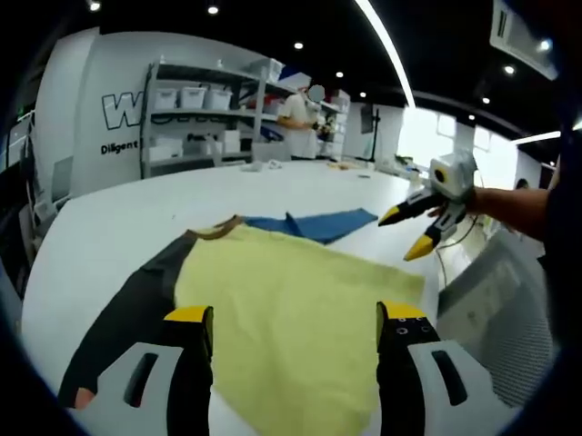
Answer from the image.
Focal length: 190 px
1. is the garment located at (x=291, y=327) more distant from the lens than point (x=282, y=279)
No
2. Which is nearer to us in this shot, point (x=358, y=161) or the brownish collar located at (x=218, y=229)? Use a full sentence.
For point (x=358, y=161) versus the brownish collar located at (x=218, y=229), closer to the camera is the brownish collar located at (x=218, y=229).
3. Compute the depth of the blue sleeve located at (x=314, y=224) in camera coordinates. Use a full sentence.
The blue sleeve located at (x=314, y=224) appears at a camera distance of 19.1 in.
